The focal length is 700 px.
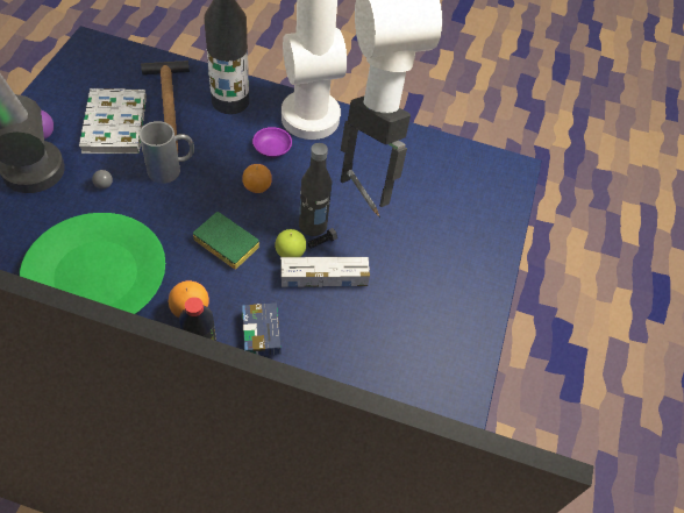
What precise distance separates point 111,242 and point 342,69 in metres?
0.59

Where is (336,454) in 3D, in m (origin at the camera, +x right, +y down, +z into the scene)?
(-0.006, 0.221, 0.783)

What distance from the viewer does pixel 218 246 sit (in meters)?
1.40

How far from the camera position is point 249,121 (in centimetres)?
163.4

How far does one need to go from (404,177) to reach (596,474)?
1037 mm

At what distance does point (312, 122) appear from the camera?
5.250 feet

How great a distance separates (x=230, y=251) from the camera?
139.4cm

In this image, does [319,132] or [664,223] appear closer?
[319,132]

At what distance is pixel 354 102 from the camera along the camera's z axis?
1.24 m

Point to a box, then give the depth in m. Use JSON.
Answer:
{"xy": [325, 271], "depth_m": 1.372}

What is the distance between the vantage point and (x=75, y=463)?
122.2 cm

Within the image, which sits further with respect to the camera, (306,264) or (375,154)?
(375,154)

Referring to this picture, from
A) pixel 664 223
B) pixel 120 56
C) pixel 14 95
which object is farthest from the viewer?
pixel 664 223

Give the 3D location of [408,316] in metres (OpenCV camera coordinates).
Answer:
(0.131, 0.118, 1.373)

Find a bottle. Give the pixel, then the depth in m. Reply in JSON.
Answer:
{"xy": [227, 51], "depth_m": 1.493}

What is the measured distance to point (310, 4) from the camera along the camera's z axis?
135.9 cm

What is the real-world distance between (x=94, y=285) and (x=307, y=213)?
1.417 ft

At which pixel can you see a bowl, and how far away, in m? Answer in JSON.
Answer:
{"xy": [272, 142], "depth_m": 1.597}

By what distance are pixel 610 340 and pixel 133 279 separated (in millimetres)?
1514

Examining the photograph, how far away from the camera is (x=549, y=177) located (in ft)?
8.42

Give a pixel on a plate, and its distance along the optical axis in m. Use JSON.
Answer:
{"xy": [99, 259], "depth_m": 1.383}
